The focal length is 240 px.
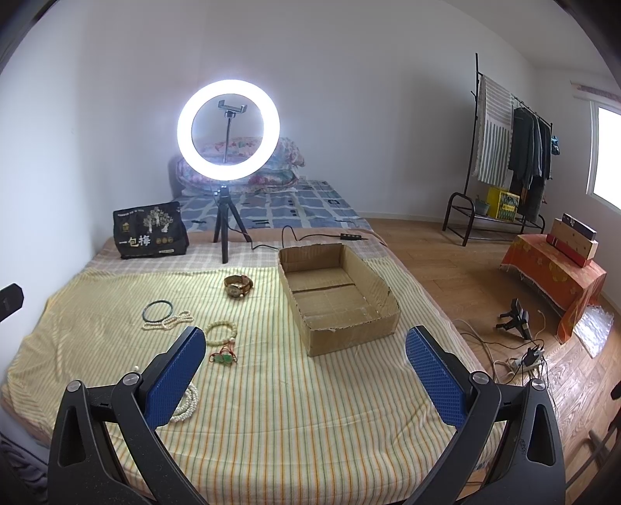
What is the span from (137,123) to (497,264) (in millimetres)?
2359

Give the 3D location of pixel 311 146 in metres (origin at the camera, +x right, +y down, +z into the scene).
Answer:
(0.047, -0.849, 1.678)

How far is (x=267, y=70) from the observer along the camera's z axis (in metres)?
1.344

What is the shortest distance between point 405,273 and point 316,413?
424mm

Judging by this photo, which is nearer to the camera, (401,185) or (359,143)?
(359,143)

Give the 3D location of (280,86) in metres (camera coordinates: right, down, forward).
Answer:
(-0.183, -1.256, 1.422)

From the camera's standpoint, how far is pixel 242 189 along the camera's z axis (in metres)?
1.301

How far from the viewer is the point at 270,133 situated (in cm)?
50.8

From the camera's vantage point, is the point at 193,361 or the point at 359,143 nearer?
the point at 193,361

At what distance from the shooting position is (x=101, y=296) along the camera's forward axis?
0.410m

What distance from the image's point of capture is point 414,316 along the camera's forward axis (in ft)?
1.439

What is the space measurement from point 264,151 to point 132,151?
69.9 cm

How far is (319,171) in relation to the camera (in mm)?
1779

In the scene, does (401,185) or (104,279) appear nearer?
(104,279)

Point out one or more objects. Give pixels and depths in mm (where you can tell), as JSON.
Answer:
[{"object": "empty cardboard box", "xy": [338, 295], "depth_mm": 489}, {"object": "clothes rack", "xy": [505, 148]}]

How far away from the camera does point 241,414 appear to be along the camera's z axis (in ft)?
0.843

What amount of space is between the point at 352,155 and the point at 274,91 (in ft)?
2.607

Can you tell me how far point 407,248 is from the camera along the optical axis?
1.517m
